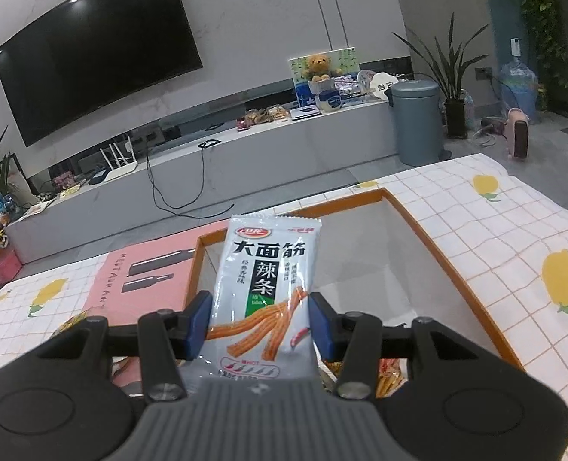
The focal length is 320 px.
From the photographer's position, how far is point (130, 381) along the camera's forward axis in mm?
317

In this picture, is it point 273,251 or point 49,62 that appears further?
point 49,62

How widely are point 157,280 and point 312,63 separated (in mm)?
1425

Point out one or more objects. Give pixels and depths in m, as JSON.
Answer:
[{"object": "grey bin", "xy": [416, 122], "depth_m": 1.336}, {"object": "upright white spicy-strip packet", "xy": [266, 285], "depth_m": 0.139}, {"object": "orange box", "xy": [454, 272], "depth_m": 0.206}, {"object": "lemon-print checked tablecloth", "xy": [523, 234], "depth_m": 0.357}, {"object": "low TV cabinet", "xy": [222, 156], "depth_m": 1.504}]

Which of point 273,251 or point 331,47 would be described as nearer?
point 273,251

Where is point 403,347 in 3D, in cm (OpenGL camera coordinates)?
(3.6, -3.5, -8.7)

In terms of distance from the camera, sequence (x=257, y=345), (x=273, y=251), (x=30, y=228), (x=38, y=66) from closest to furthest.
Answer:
(x=257, y=345) < (x=273, y=251) < (x=38, y=66) < (x=30, y=228)

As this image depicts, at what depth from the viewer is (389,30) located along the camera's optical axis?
4.928 ft

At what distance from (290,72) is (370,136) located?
546 mm

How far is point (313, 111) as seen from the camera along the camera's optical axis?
1.514m

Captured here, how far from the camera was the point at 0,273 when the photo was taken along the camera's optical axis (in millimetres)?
1473

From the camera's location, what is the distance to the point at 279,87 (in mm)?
1631

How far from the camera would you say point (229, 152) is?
1498mm

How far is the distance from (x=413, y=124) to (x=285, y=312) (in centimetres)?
145.0

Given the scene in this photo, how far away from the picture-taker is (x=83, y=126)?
153.7 centimetres

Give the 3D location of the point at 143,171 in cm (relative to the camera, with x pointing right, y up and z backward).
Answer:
(-69.5, 29.3, -147.7)

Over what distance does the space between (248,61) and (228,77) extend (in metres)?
0.132

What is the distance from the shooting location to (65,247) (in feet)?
5.331
